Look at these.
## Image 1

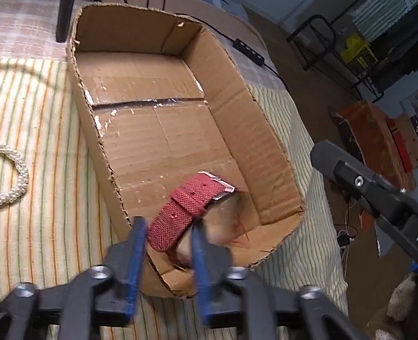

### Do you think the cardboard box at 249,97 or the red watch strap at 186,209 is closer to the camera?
red watch strap

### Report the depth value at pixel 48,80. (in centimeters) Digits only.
19.2

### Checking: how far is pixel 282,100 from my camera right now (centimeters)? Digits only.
42.3

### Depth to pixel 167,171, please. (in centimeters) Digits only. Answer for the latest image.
23.0

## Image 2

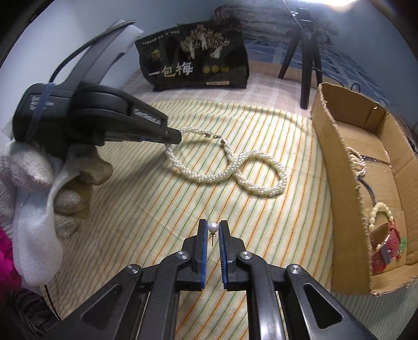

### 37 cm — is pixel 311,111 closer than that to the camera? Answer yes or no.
Yes.

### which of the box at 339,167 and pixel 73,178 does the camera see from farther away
box at 339,167

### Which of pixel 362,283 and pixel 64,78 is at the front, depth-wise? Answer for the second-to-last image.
pixel 64,78

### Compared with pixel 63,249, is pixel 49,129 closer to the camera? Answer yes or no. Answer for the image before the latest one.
No.

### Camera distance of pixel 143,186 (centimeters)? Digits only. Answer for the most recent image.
19.1

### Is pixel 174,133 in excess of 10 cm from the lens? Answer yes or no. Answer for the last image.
Yes.

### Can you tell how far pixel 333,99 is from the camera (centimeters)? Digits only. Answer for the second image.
17.1

